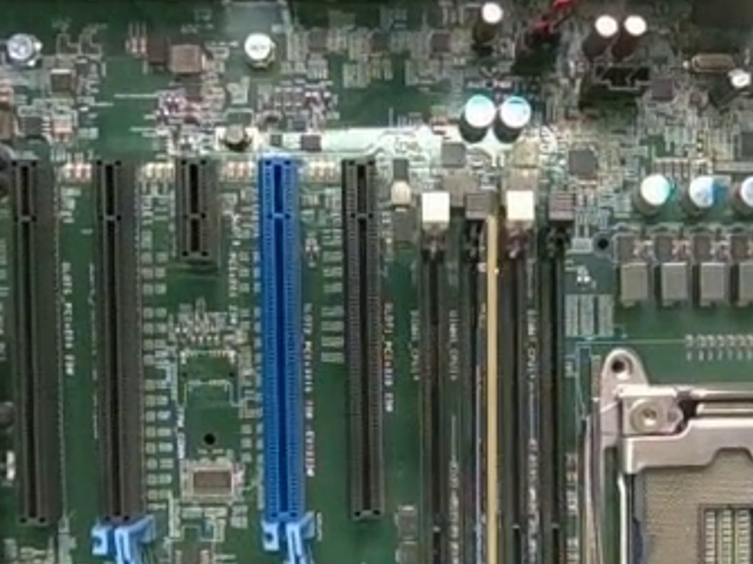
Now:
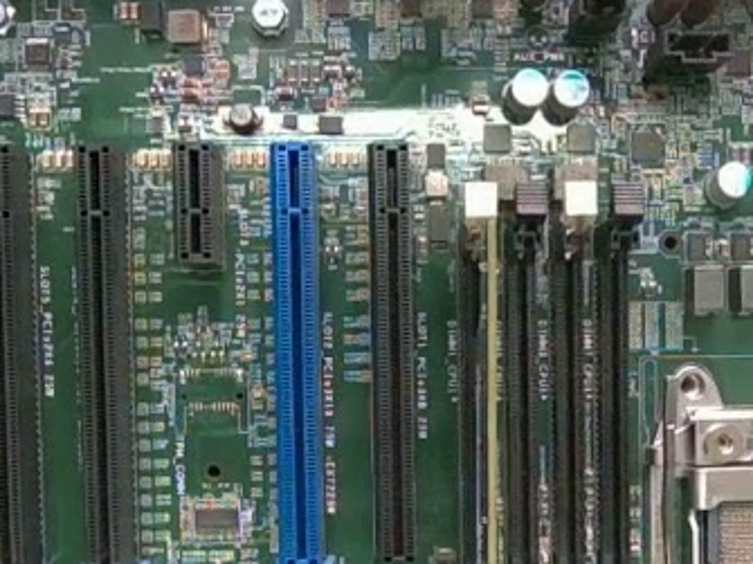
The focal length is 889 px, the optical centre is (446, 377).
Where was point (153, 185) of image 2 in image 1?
[159, 194]
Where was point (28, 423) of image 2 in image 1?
[51, 396]
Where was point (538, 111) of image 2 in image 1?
[489, 130]
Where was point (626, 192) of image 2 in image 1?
[562, 200]
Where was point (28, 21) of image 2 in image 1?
[53, 54]
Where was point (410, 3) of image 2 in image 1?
[379, 39]
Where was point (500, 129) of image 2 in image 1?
[455, 146]
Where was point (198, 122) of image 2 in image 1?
[197, 140]
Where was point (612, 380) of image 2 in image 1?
[551, 362]
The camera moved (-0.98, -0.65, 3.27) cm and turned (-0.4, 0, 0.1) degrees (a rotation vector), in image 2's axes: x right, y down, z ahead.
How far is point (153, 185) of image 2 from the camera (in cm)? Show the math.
In image 1: (159, 194)
Lens distortion: small
With the camera's turn undone = (159, 194) rotated by (0.4, 0, -0.1) degrees = (158, 188)
Disparity in x = 158 - 153 = 5 px, too small to triangulate
Depth ~ 19.2 cm
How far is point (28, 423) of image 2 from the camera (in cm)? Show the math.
In image 1: (51, 396)
Lens distortion: small
With the camera's turn undone = (51, 396) rotated by (0.4, 0, -0.1) degrees = (51, 390)
Disparity in y = 390 - 423 = -33 px
Pixels from centre = 390 - 377 = 13 px
Depth = (focal length * move down - pixels from centre * move ahead) / disparity = (889 * (-0.65) - 13 * 3.27) / (-33) = (-577.85 - 42.51) / (-33) = -620.36 / (-33) = 18.8 cm
